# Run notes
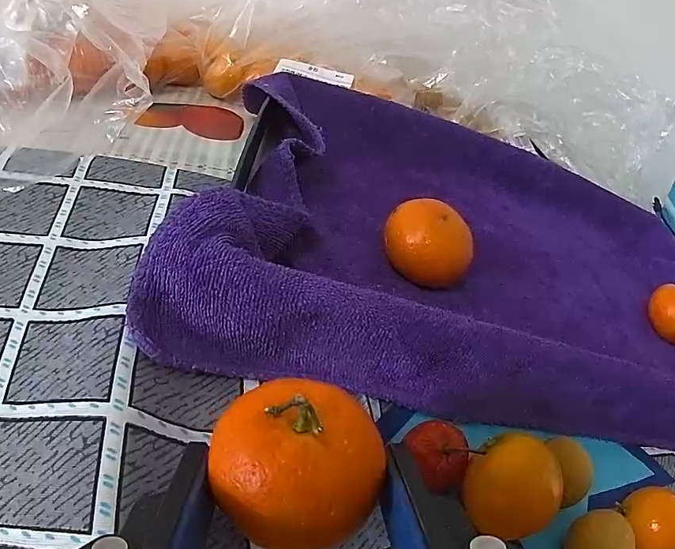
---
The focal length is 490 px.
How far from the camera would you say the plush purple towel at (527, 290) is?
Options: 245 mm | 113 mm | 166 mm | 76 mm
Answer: 245 mm
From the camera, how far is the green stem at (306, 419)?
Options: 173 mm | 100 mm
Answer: 100 mm
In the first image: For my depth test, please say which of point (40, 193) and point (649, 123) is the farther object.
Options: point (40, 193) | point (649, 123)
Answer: point (649, 123)
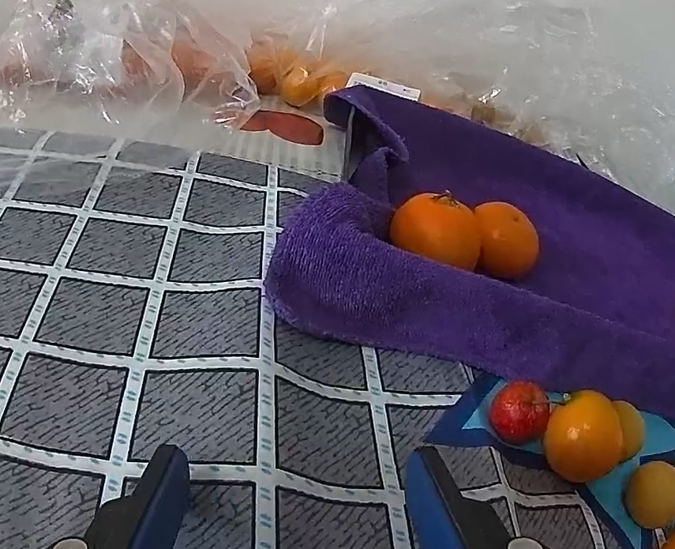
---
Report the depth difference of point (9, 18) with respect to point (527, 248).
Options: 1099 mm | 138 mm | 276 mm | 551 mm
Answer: 138 mm
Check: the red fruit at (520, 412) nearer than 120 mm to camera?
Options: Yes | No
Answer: No
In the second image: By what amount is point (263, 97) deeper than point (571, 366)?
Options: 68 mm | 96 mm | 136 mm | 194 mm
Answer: 194 mm
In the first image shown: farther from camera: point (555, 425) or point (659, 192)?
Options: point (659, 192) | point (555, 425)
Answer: point (659, 192)
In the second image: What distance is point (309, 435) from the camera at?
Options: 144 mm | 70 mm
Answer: 144 mm
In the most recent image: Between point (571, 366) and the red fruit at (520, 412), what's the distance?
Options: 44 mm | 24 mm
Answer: 44 mm
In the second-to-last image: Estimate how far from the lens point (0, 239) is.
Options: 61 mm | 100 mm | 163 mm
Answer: 163 mm
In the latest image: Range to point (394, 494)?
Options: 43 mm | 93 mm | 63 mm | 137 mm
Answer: 137 mm
